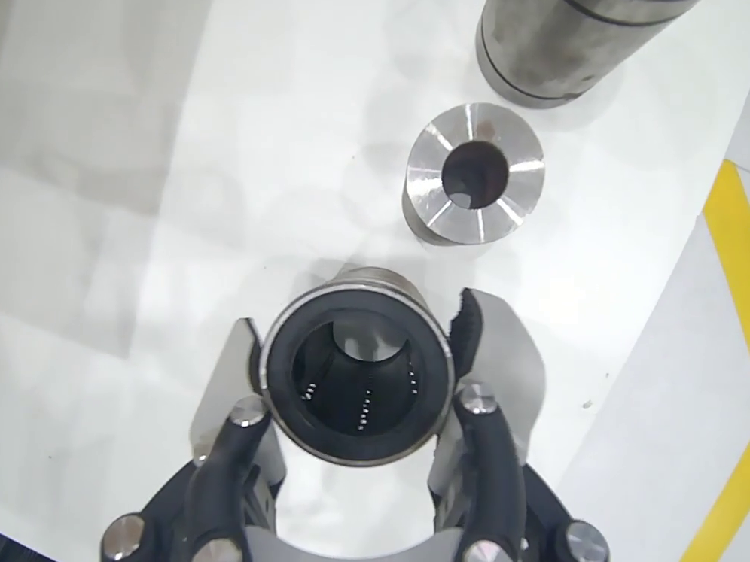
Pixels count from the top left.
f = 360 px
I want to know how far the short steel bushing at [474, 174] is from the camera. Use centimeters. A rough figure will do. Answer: The camera is 10cm from the short steel bushing at [474, 174].
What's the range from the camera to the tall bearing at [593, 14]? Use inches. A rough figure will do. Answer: 3in, roughly.
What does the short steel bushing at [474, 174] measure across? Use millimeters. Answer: Around 38mm, I'd say.
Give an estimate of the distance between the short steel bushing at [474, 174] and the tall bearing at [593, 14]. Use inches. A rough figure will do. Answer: approx 2in
